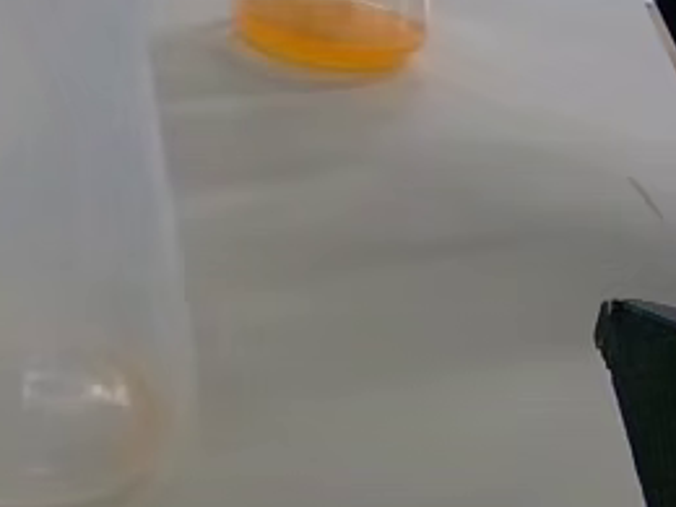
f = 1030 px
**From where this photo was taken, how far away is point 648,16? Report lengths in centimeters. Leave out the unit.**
55.1

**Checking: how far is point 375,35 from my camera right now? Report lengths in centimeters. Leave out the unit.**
45.9

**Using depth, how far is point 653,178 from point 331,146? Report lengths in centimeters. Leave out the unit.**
13.1

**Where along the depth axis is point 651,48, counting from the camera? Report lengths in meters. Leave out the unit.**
0.534

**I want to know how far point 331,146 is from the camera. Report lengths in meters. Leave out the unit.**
0.397

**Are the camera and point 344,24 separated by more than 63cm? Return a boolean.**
false

